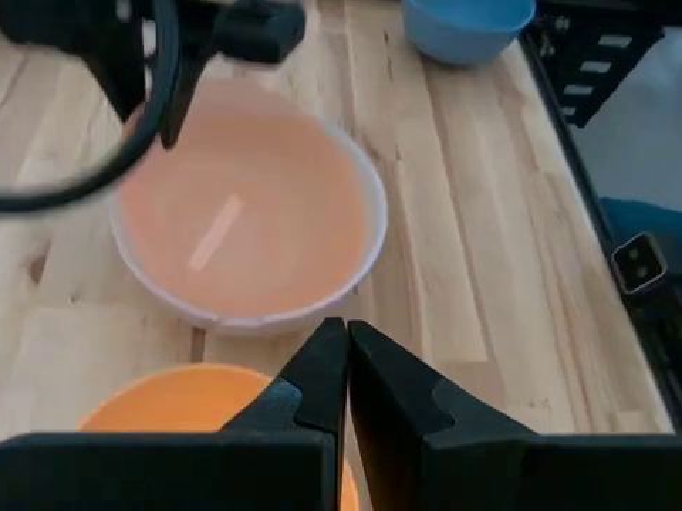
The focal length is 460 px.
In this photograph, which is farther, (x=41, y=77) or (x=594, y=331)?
(x=41, y=77)

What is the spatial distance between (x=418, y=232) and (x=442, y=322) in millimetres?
90

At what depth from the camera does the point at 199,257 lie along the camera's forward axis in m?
0.341

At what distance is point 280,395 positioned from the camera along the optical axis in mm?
67

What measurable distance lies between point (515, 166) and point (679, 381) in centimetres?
24.2

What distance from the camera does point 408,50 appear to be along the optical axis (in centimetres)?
57.4

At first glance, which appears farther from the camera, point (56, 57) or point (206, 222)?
point (56, 57)

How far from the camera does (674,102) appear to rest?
219.3 centimetres

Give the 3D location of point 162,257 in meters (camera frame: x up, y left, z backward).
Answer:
(-0.001, 0.125, -0.312)

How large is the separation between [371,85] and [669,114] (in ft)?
7.166

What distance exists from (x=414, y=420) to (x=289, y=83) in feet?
1.633

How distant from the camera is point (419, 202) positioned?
44.9 centimetres

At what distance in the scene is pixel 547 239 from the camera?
0.452 meters

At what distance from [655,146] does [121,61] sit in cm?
226.7

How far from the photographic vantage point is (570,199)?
48.6 cm

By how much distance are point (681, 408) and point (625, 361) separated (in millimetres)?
50

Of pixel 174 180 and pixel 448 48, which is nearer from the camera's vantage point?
pixel 174 180

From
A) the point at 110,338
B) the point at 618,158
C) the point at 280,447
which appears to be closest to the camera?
the point at 280,447

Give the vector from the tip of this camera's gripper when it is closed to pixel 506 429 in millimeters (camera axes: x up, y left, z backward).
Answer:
(-2, -19, 50)

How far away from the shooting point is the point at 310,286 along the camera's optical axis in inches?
13.07

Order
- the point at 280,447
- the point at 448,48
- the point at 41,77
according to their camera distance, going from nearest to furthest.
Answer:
the point at 280,447 → the point at 41,77 → the point at 448,48

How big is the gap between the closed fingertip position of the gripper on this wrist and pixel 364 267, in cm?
17.9

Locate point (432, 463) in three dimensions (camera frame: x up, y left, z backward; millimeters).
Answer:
(-25, -11, -56)

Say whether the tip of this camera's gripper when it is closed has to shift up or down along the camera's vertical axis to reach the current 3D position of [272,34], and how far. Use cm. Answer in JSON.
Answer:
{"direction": "up", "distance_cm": 12.4}

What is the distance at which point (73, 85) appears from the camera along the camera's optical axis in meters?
0.452

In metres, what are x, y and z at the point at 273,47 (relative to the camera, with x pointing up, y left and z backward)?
(0.098, 0.032, -0.216)

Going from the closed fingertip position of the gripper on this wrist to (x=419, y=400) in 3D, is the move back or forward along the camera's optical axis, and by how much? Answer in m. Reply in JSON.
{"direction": "back", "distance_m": 0.043}
